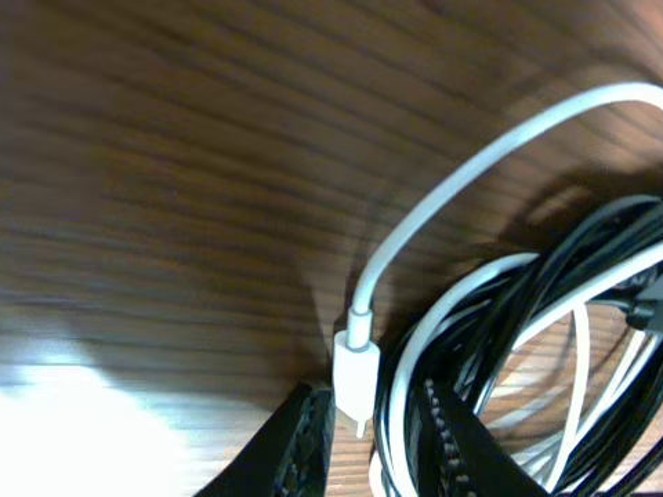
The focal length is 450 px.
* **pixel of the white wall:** white wall not found
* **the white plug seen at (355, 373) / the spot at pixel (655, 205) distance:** 0.08 m
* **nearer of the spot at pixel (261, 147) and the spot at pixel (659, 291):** the spot at pixel (261, 147)
